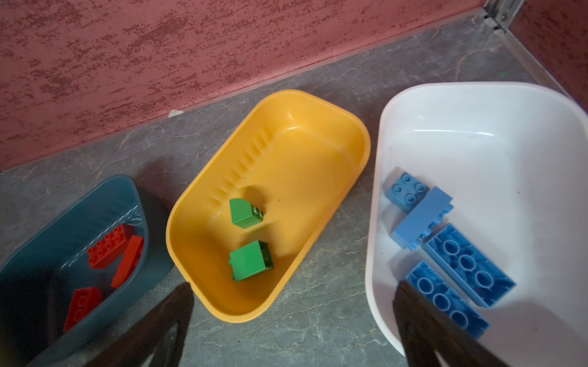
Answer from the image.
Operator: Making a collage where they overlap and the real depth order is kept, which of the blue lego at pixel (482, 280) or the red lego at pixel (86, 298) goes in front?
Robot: The blue lego
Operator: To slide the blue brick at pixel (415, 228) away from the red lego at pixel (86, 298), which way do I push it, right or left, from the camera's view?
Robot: Right
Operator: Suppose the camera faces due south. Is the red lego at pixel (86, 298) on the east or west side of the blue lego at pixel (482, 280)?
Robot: East
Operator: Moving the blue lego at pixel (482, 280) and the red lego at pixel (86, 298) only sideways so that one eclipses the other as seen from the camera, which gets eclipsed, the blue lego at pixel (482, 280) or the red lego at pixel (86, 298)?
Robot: The red lego
